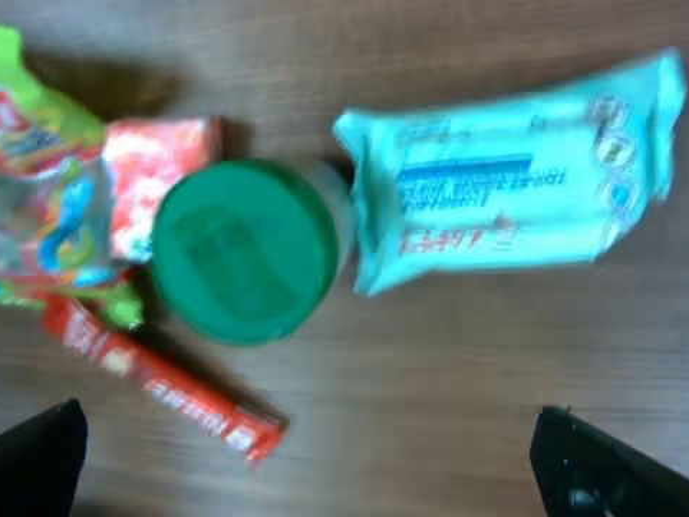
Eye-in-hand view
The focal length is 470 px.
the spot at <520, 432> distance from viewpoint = 0.24 metres
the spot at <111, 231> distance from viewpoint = 0.23 metres
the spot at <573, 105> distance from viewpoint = 0.18 metres
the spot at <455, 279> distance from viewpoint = 0.23 metres
